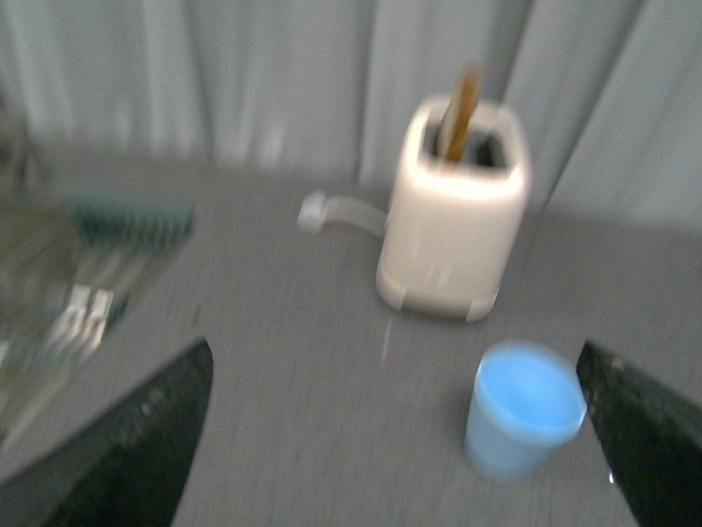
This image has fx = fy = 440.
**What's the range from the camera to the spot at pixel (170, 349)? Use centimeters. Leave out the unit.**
42.2

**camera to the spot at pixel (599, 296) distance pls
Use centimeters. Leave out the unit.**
52.7

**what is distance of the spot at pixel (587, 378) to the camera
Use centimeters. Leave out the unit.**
9.7

